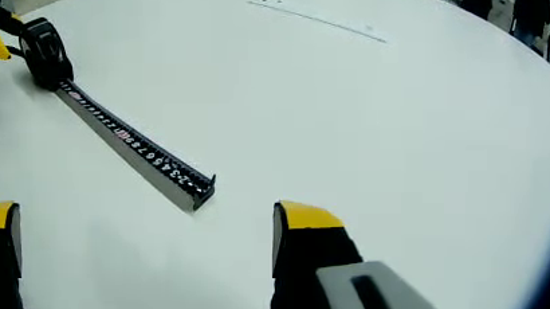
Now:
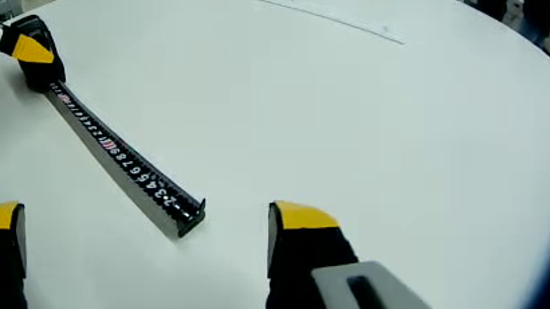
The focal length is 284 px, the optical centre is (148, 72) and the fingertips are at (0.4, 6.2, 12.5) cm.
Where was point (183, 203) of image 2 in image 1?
[195, 180]
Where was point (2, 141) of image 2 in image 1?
[17, 138]
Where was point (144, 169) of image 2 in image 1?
[158, 154]
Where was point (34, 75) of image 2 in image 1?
[43, 75]
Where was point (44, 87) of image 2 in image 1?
[55, 86]
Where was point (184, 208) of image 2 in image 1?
[197, 184]
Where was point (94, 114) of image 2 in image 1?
[106, 109]
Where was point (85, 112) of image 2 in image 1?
[96, 107]
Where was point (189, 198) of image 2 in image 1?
[200, 175]
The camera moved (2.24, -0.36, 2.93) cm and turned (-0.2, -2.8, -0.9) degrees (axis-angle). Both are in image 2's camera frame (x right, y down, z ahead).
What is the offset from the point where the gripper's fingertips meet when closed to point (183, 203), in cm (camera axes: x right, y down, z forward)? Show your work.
In image 1: (195, 180)
Lens distortion: significant, but it mostly cancels in the depth
Corrected for the turn = (195, 180) rotated by (0.2, 2.8, 0.9) degrees = (208, 181)
Parallax in x = 208 - 183 = 25 px
Pixels from centre = 208 - 148 = 60 px
Depth = (focal length · move right - pixels from centre · move ahead) / parallax = (284 · 2.24 - 60 · 2.93) / 25 = (636.16 - 175.8) / 25 = 460.36 / 25 = 18.4 cm
Right of the camera ≈ 2.4 cm
Down from the camera ≈ 9.2 cm
From the fingertips = (right, down, depth) - fingertips = (2.4, 9.2, 18.4) - (0.4, 6.2, 12.5) = (2.0, 3.0, 5.9) cm
Between the fingers? no
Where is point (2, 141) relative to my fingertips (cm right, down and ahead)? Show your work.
In image 1: (17, 138)
Lens distortion: too large to triangulate
Depth by eye ≈ 27.0 cm
Right of the camera ≈ -15.7 cm
Down from the camera ≈ 7.4 cm
From the fingertips = (right, down, depth) - fingertips = (-15.7, 7.4, 27.0) - (0.4, 6.2, 12.5) = (-16.1, 1.2, 14.5) cm
Between the fingers? no
